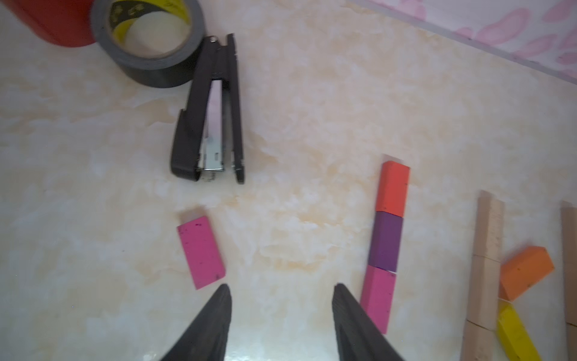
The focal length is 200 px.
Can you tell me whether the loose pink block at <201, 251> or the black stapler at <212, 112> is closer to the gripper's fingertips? The loose pink block.
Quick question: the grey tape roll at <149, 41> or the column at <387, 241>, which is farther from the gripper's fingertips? The grey tape roll.
